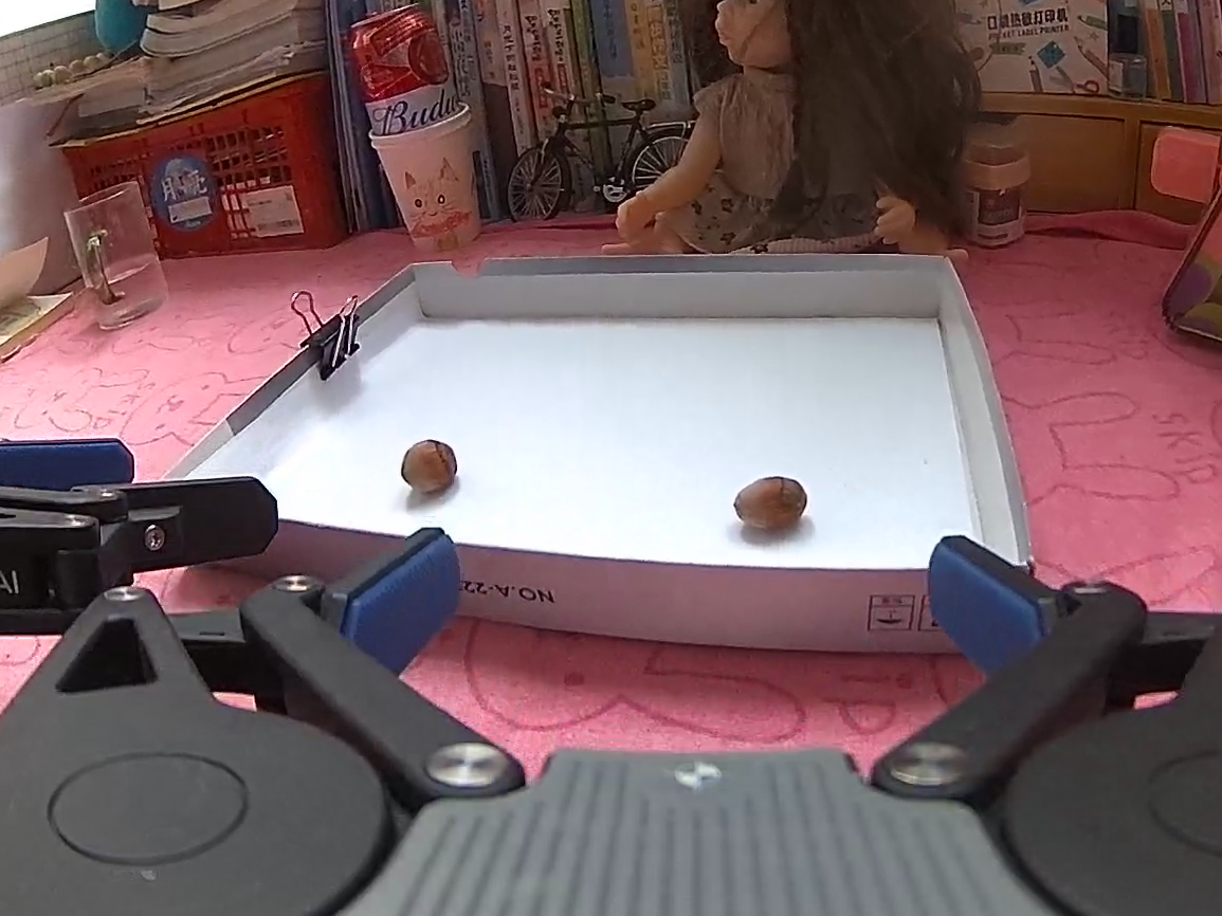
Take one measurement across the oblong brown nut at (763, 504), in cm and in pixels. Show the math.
Physical size ~ 2.4 cm
Edges: (734, 504), (806, 504)
Apparent size = 806 - 734 = 72 px
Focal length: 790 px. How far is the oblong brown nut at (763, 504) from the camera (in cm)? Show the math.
Depth = focal length * physical size / apparent size = 790 * 2.4 / 72 = 26.3 cm
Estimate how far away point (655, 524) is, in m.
0.270
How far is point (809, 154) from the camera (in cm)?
44.5
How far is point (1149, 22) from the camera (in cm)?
45.0
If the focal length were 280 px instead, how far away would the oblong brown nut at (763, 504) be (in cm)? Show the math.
Depth = focal length * physical size / apparent size = 280 * 2.4 / 72 = 9.3 cm
